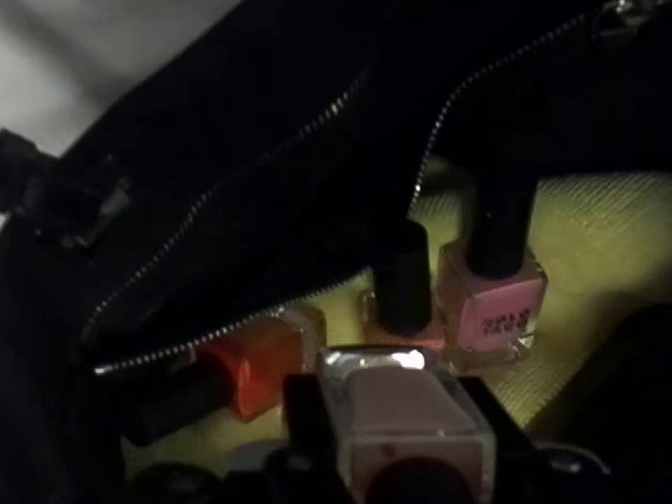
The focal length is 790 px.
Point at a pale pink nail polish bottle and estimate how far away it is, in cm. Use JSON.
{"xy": [491, 282], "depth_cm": 25.5}
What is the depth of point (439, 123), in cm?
23.4
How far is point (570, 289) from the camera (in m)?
0.27
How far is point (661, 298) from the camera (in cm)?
26.2
